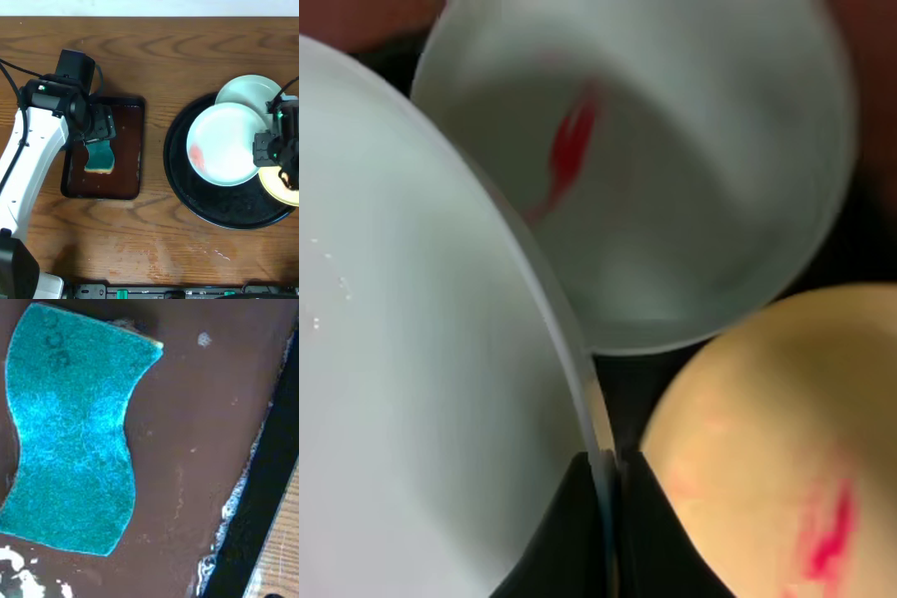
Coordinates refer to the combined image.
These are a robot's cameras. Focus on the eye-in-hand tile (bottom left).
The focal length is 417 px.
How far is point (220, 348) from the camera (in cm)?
22.4
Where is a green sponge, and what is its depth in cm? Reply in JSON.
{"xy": [66, 429], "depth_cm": 20.3}
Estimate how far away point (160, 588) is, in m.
0.259
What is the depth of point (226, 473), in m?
0.243
